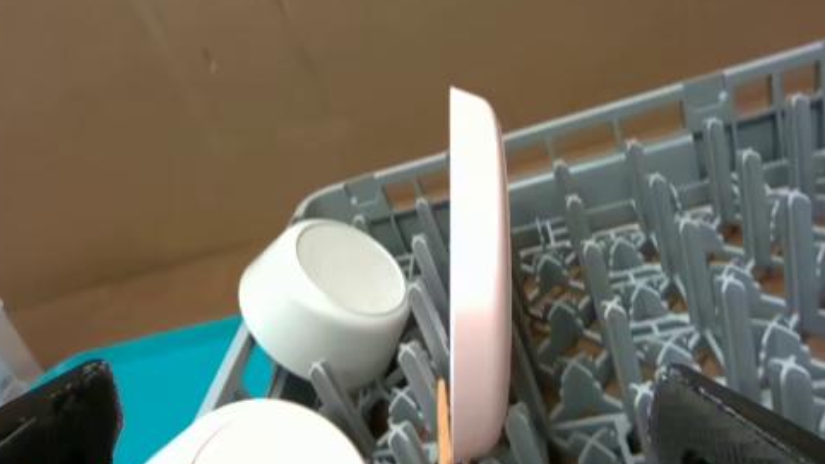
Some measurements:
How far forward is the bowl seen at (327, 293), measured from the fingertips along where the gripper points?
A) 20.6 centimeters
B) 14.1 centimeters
A)
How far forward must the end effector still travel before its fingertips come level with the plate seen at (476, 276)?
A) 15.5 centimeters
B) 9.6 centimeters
B)
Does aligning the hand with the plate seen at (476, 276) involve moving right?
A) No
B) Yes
B)
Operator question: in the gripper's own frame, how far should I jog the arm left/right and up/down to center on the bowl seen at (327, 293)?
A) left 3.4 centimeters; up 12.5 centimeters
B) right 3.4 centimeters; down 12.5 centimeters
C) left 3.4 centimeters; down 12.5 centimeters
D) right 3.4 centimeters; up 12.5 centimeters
C)
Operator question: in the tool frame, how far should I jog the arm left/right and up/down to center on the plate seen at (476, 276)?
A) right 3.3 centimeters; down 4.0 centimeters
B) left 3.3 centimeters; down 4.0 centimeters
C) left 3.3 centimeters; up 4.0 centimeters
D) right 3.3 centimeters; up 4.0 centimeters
A)
